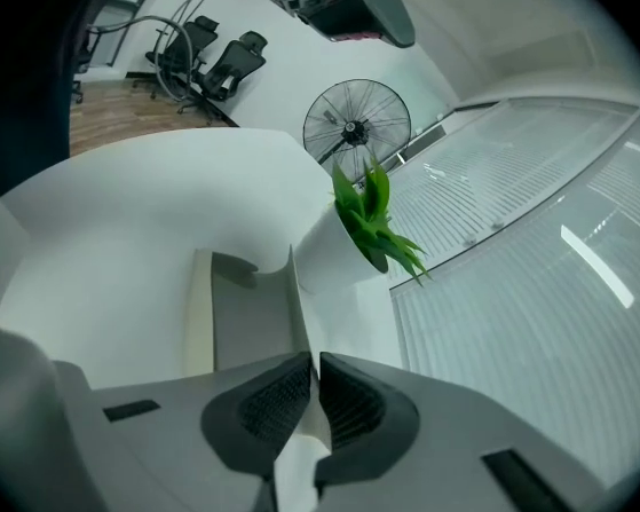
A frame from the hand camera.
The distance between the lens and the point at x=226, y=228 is 19.4 centimetres.
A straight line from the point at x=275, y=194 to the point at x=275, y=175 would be 6.7 centimetres long.
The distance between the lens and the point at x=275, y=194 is 31.3 centimetres.
